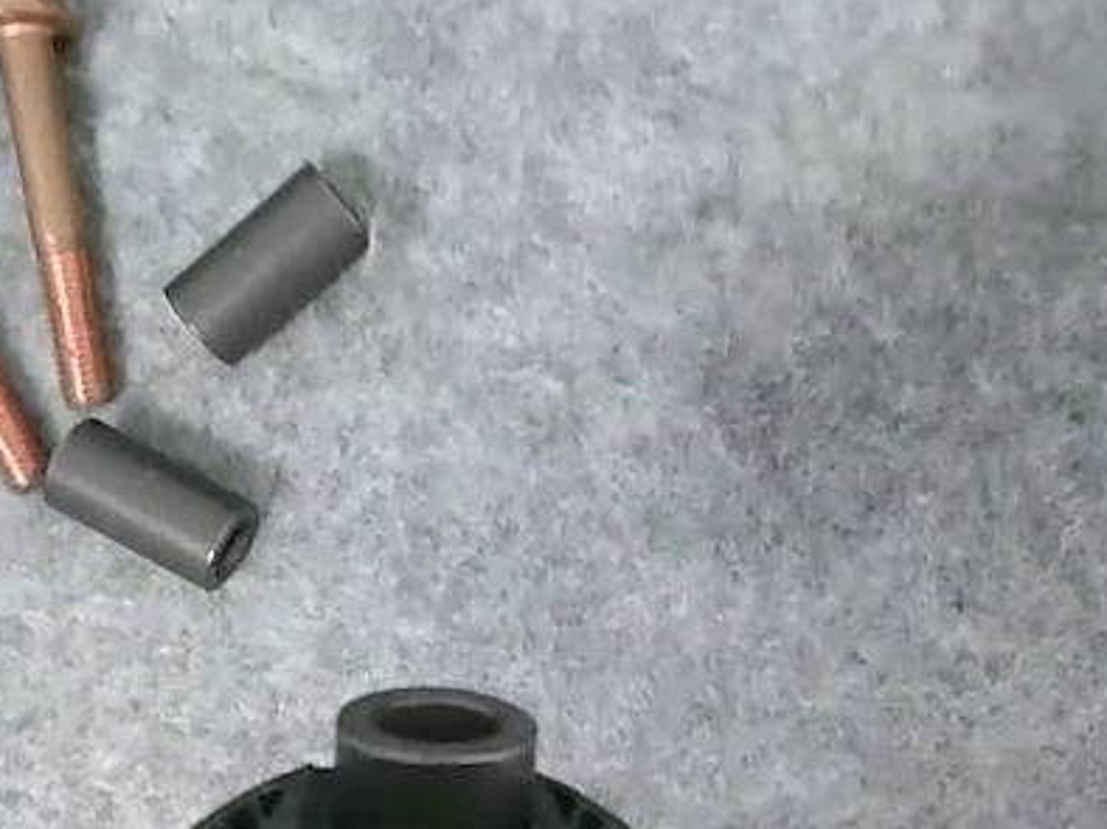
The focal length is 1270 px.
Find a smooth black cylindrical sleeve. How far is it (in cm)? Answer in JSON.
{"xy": [279, 259], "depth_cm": 21.5}
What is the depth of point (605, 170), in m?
0.223
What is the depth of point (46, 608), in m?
0.237
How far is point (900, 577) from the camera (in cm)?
22.0
